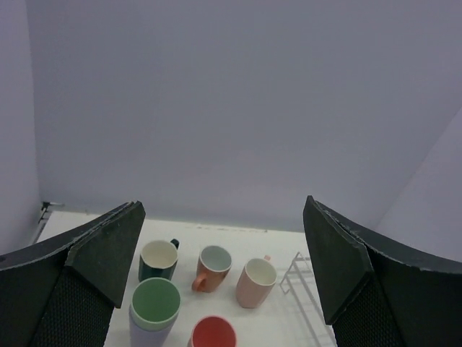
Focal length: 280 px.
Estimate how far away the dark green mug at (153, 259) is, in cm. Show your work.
Physical span ~ 8.2 cm
Edge pixels: (139, 261), (177, 258)
Span in the image = sqrt((177 - 139)**2 + (261 - 258)**2) = 38 px
Depth = focal length * physical span / span in the image = 280 * 8.2 / 38 = 60.4 cm
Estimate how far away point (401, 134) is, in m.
0.892
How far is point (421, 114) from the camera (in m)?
0.859
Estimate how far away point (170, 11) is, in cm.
58.8
